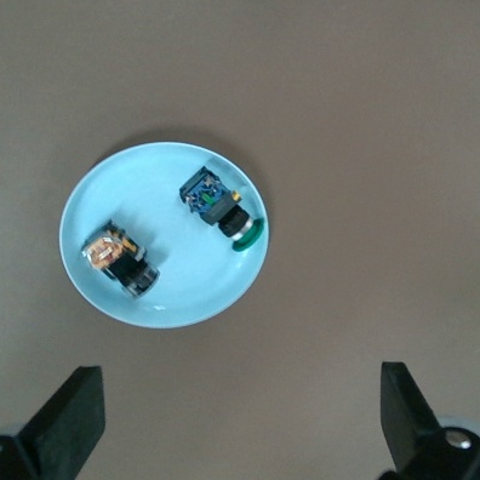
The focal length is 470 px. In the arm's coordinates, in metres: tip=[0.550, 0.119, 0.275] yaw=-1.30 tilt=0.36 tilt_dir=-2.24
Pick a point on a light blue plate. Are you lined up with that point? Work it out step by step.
Light blue plate: at (131, 189)
Where the gripper would land: (193, 156)
Error right in the image ~ -0.057 m
Error up in the image ~ -0.028 m
Image right, in the arm's axes = (cos(yaw), sin(yaw)) = (cos(-1.30), sin(-1.30)) = (0.267, -0.964)
Image up, in the arm's axes = (-sin(yaw), cos(yaw)) = (0.964, 0.267)
Move = error right * image right + error up * image up = -0.057 * (0.267, -0.964) + (-0.028) * (0.964, 0.267) = (-0.042, 0.047) m
New position = tip + move = (0.550, 0.119) + (-0.042, 0.047) = (0.508, 0.166) m
Length of the move = sqrt((-0.042)**2 + 0.047**2) = 0.063 m
Lined up (within 0.02 m)? 0.063 >= 0.02, so no
